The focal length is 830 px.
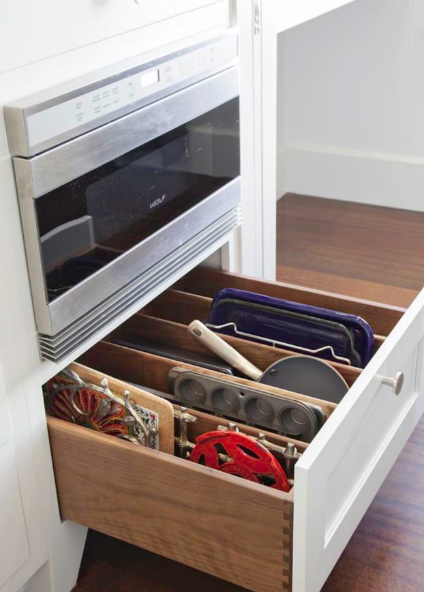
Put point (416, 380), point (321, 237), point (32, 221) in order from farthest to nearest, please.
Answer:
point (321, 237) > point (416, 380) > point (32, 221)

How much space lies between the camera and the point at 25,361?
111cm

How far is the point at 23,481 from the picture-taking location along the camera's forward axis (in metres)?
1.17

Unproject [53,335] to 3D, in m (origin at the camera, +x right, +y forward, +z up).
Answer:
(-0.21, 1.11, -0.05)

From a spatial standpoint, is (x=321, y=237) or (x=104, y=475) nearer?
(x=104, y=475)

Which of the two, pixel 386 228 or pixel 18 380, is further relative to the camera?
pixel 386 228

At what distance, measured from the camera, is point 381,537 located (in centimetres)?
145

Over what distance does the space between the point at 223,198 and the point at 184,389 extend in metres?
0.40

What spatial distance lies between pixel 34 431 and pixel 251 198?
717 millimetres

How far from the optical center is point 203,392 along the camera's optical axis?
1.27m

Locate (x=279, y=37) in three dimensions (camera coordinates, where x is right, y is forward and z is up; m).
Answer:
(0.22, 2.69, 0.84)

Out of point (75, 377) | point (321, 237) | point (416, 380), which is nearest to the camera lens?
point (75, 377)

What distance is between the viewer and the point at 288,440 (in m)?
1.16

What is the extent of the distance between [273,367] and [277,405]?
13cm

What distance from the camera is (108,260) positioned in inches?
47.9

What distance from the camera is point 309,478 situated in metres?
1.00

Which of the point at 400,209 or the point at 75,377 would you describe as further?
the point at 400,209

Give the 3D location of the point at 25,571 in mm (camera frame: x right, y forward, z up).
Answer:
(-275, 1233, -407)

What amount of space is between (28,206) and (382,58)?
188cm

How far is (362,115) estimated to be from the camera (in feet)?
8.92

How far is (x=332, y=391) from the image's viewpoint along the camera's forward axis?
1.30 m

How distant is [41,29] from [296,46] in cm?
185

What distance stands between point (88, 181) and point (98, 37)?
0.63ft
